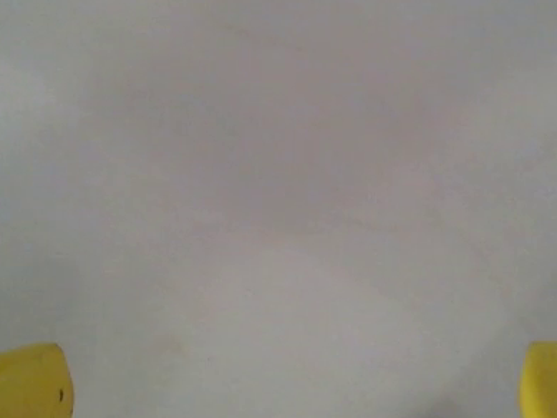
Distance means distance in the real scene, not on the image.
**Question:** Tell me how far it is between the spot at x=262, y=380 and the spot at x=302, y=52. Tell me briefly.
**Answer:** Around 14.4 cm, point to point.

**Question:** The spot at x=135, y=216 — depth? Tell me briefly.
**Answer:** 21.9 cm from the camera.

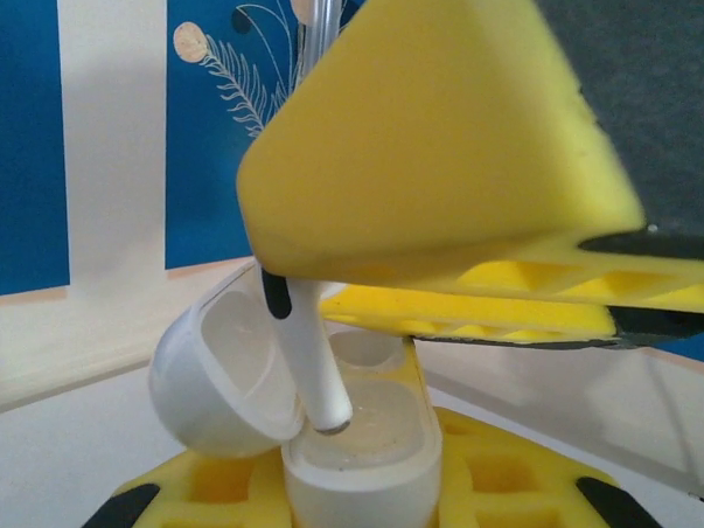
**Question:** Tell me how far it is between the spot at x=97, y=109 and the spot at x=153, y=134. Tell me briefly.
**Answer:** Around 7.4 cm, point to point.

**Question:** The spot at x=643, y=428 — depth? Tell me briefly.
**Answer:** 57.2 cm from the camera.

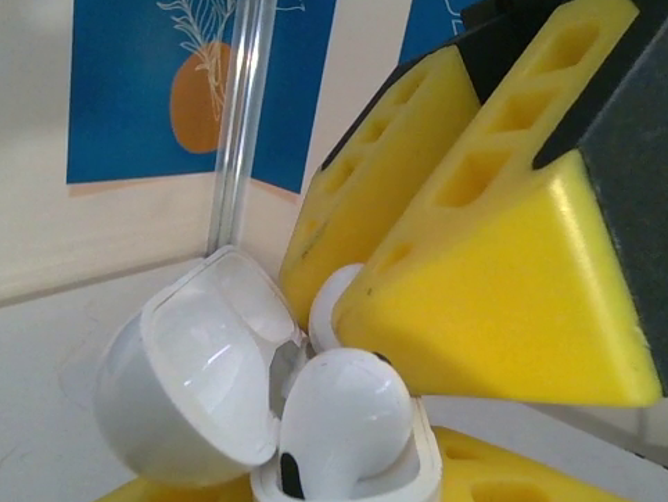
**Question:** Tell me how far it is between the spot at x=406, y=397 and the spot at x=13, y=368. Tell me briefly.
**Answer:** Around 54.6 cm, point to point.

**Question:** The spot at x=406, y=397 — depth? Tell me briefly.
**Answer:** 6.3 cm from the camera.

